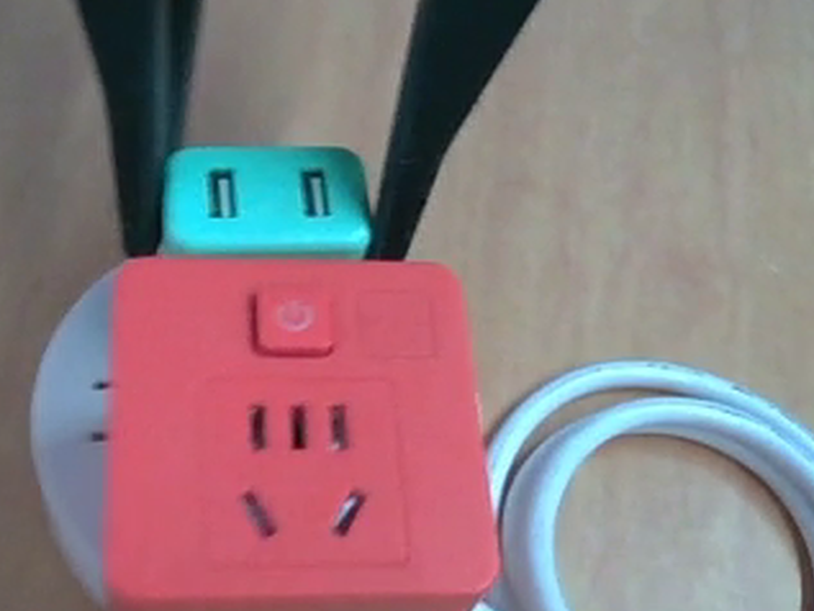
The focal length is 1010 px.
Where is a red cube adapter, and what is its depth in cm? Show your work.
Position in the image: (288, 463)
Edge pixels: (101, 469), (486, 469)
Size in the image = 486 − 101 = 385 px
Real size ≈ 5.9 cm
Depth = focal length × real size ÷ size in the image = 1010 × 5.9 ÷ 385 = 15.5 cm
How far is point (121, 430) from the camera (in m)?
0.153
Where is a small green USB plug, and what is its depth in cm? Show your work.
Position in the image: (265, 198)
Edge pixels: (165, 202), (368, 202)
Size in the image = 368 − 165 = 203 px
Real size ≈ 3.9 cm
Depth = focal length × real size ÷ size in the image = 1010 × 3.9 ÷ 203 = 19.4 cm
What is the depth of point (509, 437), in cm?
25.6
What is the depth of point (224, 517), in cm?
14.9
